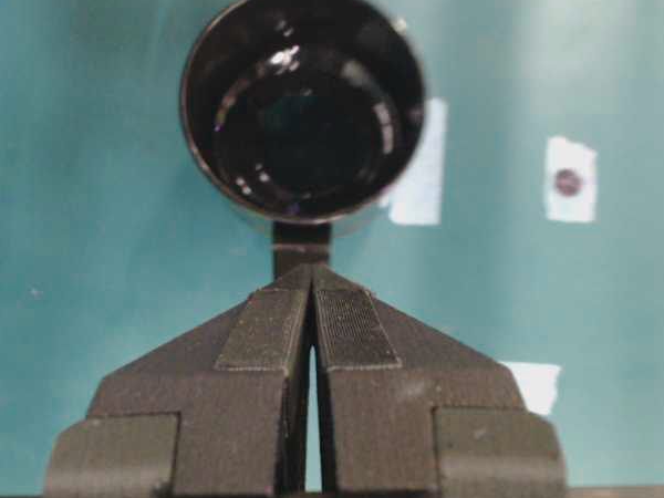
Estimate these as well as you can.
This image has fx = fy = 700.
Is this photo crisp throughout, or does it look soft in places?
It looks soft and slightly blurry, especially in the background.
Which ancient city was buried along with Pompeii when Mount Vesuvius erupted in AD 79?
Herculaneum was also buried by that eruption.
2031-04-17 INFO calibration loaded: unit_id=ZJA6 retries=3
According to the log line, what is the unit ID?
ZJA6
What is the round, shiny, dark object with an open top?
A mug
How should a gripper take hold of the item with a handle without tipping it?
Grip the handle firmly and keep it upright.
What's the distance to the spot near [303, 104] from the camera position? Report lengths in m.
It's roughly 0.253 meters from the lens.
